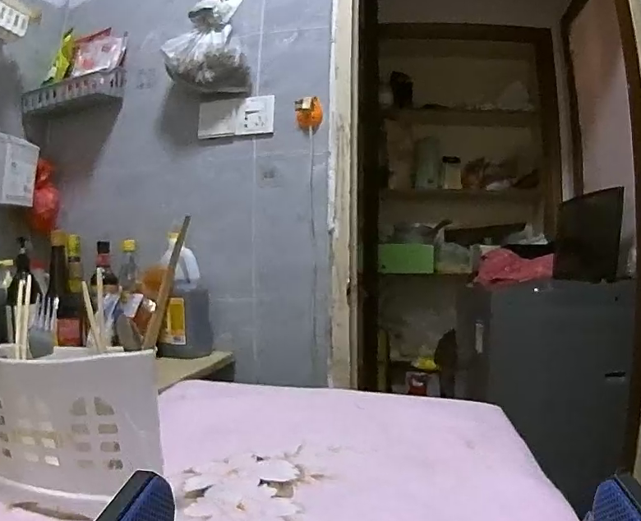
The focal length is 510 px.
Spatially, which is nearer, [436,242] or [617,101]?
[617,101]

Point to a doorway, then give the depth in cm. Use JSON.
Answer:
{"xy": [490, 152], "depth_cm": 223.6}

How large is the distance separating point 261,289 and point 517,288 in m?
0.70

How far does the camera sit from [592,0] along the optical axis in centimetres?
158.1

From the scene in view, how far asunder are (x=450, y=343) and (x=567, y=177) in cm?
92.0

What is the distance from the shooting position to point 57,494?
32.0cm

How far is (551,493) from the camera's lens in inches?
13.38

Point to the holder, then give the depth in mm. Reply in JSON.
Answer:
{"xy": [71, 427], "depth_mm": 323}

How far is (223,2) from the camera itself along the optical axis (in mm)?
990

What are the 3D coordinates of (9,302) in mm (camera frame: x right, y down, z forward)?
(-661, 65, 922)

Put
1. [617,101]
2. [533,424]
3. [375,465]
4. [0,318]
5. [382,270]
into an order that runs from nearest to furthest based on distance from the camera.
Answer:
1. [375,465]
2. [0,318]
3. [533,424]
4. [617,101]
5. [382,270]

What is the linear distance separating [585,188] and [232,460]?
1868 millimetres

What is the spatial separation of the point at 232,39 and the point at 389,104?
1388 millimetres

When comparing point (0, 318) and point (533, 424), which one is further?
point (533, 424)

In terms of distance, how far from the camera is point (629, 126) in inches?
53.63

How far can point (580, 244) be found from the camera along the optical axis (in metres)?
1.54

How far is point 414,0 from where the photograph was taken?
2.17 m

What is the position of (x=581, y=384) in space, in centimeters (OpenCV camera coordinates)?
(73.0, 33.6, 125.2)

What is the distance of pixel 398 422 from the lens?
555 mm
